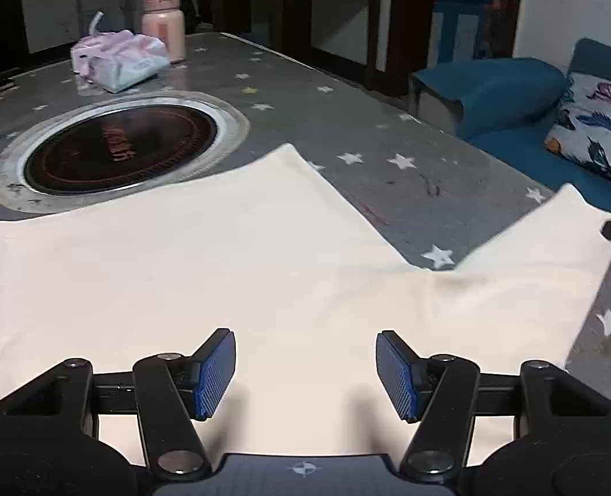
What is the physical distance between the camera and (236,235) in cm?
30.3

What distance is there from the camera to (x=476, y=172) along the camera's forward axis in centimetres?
40.1

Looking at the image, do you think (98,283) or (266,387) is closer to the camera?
(266,387)

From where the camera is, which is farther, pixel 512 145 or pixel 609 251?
pixel 512 145

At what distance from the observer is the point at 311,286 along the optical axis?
10.42 inches

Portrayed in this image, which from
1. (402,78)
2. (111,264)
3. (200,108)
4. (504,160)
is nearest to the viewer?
(111,264)

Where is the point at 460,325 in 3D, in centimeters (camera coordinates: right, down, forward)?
(9.0, 4.6, 23.6)

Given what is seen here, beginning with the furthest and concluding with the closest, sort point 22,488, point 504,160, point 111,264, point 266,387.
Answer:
point 504,160, point 111,264, point 266,387, point 22,488

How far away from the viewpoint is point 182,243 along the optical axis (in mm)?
294

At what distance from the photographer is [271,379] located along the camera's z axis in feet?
0.690

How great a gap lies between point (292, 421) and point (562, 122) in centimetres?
143.4

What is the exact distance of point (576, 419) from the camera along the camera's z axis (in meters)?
0.065

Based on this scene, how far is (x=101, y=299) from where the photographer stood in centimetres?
24.7

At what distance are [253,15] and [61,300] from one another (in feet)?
13.753

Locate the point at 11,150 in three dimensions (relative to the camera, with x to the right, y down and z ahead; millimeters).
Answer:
(-374, -120, 443)

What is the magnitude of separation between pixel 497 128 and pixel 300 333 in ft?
4.122

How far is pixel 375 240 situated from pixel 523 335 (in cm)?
12.0

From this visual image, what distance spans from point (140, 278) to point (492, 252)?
9.81 inches

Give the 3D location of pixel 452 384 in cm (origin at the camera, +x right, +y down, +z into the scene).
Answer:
(3.2, 3.0, 8.8)

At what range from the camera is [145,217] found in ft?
1.036

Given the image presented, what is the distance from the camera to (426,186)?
0.375 metres

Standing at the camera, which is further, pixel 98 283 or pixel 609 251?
pixel 609 251

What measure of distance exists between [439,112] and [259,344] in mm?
1160
